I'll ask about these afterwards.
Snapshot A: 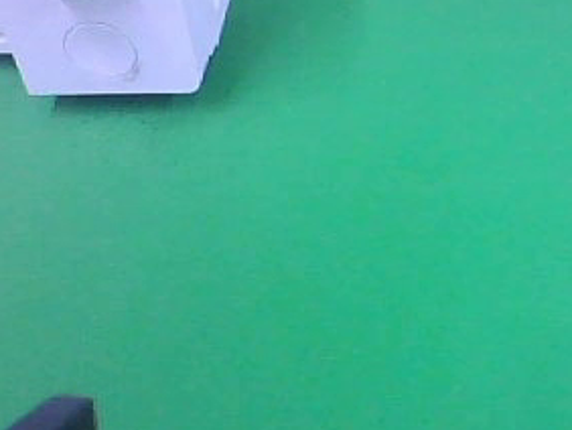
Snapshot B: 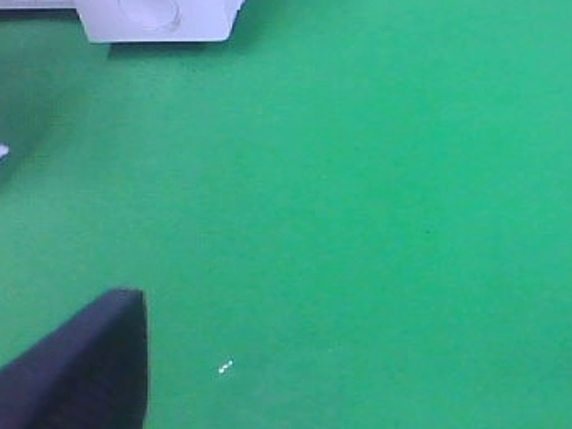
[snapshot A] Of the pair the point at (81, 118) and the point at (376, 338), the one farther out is the point at (81, 118).
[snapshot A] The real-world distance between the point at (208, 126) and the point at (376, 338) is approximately 167 mm.
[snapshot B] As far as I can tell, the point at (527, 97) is 482 mm from the camera.
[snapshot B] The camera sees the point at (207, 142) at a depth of 496 mm.
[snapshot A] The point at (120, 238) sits 492 mm from the camera.
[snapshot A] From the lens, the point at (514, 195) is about 478 mm away.
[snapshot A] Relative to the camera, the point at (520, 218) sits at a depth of 467 mm.
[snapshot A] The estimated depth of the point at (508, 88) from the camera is 532 mm.
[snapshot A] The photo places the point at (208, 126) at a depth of 540 mm.
